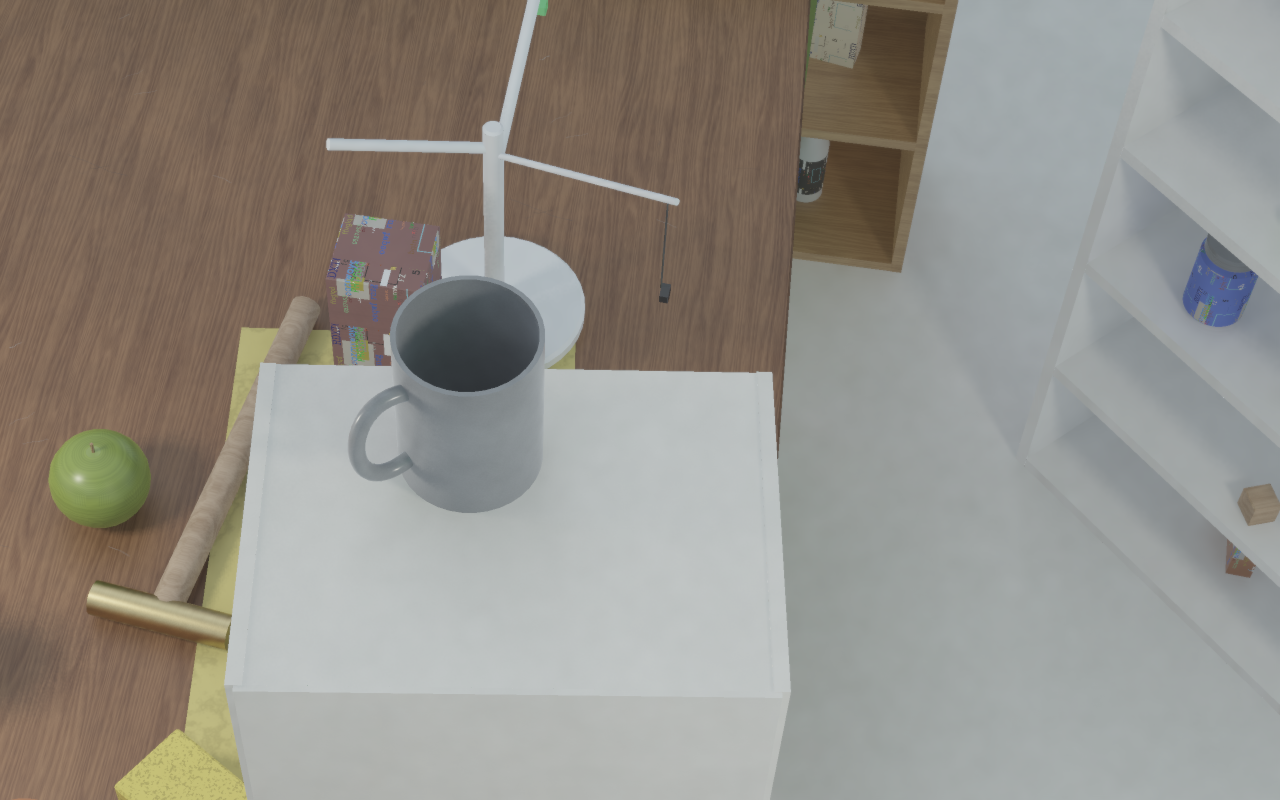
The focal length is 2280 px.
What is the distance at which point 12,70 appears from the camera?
206.3cm

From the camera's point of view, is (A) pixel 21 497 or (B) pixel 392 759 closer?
(B) pixel 392 759

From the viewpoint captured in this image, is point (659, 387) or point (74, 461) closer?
point (659, 387)

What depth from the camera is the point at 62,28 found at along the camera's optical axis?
2098mm

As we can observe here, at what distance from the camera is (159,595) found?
1.71m

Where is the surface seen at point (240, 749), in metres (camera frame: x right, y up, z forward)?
(-0.226, -0.198, 1.290)

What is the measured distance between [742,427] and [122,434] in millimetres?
613

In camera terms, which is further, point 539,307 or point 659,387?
point 539,307

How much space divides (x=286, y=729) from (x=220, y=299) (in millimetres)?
720

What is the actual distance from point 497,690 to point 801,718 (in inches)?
54.18

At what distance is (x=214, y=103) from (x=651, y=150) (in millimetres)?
396

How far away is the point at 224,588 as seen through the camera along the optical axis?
1744mm

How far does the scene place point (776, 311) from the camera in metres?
1.93

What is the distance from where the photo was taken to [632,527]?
130.5 centimetres

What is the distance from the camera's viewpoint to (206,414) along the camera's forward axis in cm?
184.3

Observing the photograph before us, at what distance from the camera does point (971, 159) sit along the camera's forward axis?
10.189ft

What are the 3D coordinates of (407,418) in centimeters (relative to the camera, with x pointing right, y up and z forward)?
(-12.8, -1.0, 126.0)

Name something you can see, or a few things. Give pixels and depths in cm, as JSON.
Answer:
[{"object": "hammer", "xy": [204, 521], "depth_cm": 174.9}]
